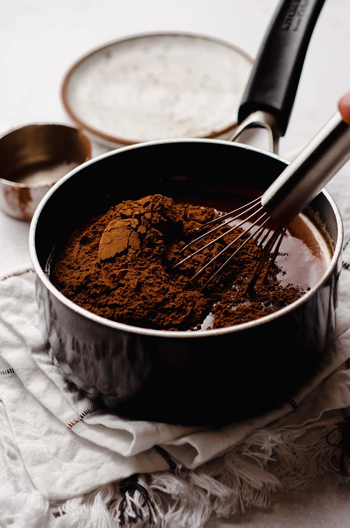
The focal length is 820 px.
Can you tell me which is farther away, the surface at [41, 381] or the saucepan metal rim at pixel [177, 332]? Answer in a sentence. I'd go with the surface at [41, 381].
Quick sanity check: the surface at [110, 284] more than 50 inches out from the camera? no
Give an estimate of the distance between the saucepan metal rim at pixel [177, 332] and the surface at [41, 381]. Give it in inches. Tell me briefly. roughly 4.9 inches
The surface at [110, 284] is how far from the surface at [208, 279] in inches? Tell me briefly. About 2.2 inches.
